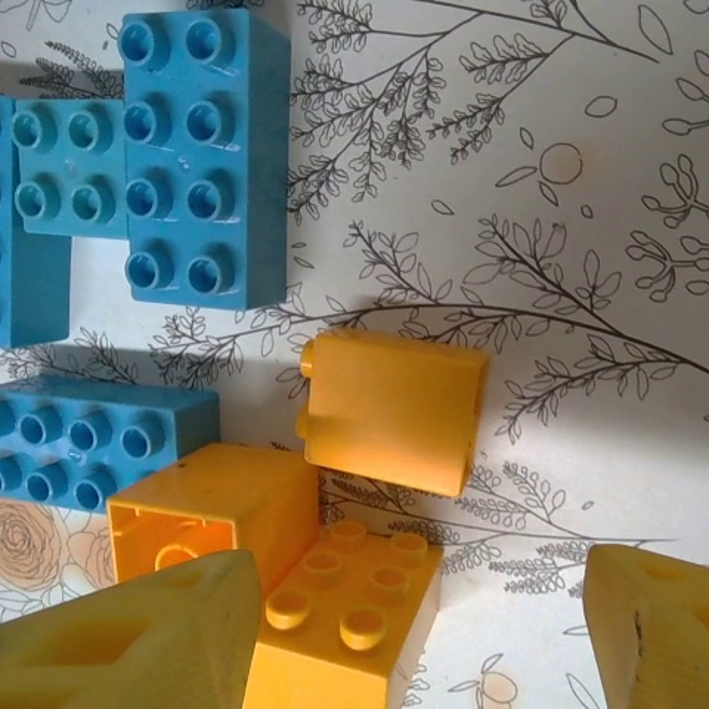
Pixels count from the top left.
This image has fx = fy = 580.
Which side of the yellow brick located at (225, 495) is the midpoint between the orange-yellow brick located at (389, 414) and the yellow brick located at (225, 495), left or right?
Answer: right
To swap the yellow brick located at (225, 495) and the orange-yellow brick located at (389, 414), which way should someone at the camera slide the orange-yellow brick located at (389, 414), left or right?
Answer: left
